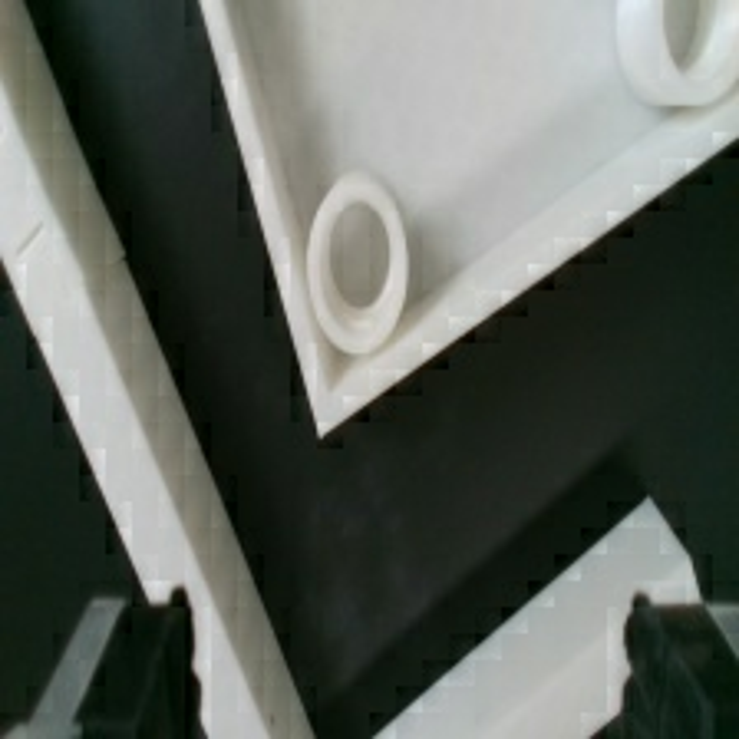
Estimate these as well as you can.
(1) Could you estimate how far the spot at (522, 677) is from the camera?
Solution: Depth: 19.6 centimeters.
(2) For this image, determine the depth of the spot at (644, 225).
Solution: About 19.3 centimeters.
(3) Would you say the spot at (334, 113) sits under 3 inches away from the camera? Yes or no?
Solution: no
